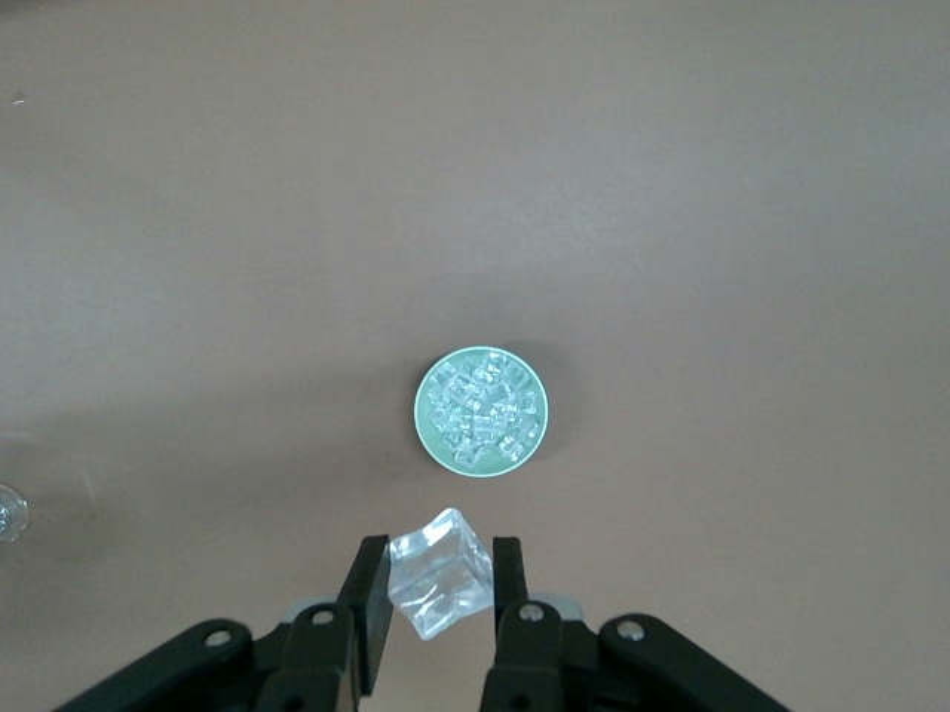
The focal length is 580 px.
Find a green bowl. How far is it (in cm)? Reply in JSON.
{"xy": [493, 466], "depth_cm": 59.5}
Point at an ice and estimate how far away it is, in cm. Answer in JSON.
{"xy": [440, 574], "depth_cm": 16.1}
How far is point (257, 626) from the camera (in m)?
0.667
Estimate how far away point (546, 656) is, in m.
0.102
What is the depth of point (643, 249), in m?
0.609
